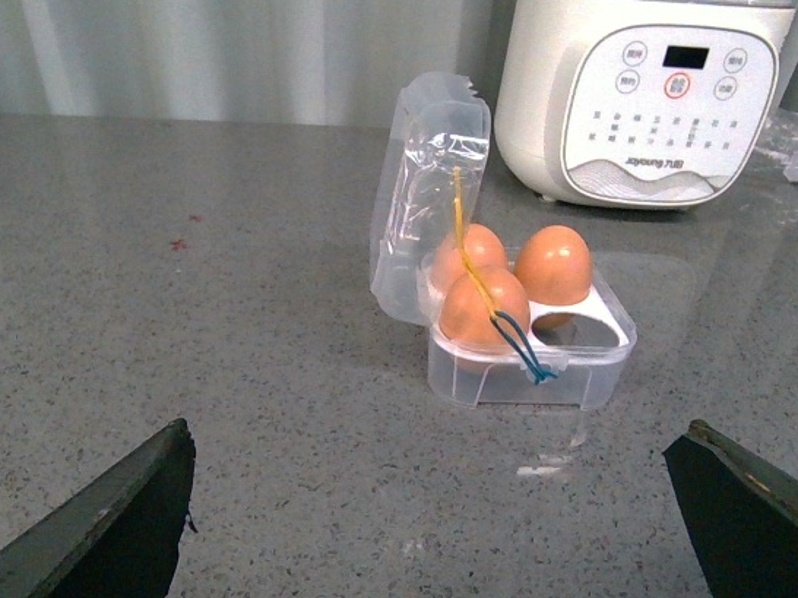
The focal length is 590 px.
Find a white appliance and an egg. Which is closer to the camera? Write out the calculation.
White appliance: pixel (640, 67), depth ≈ 41.9 cm
Egg: pixel (465, 325), depth ≈ 26.2 cm
Depths: 26.2 < 41.9
Answer: egg
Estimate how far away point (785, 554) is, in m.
0.08
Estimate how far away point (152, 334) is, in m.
0.32
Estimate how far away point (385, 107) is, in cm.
69.6
